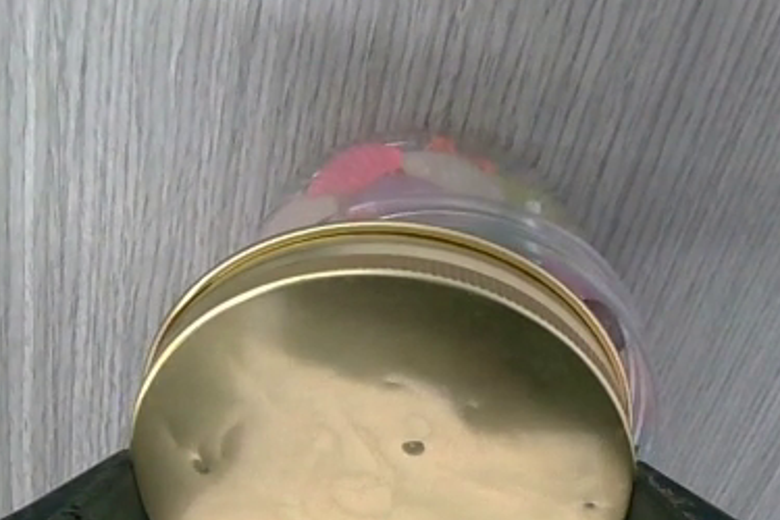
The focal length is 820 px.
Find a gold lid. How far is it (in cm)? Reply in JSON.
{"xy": [383, 458], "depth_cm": 12.5}
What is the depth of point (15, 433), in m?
0.221
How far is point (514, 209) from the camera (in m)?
0.151
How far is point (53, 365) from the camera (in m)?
0.210
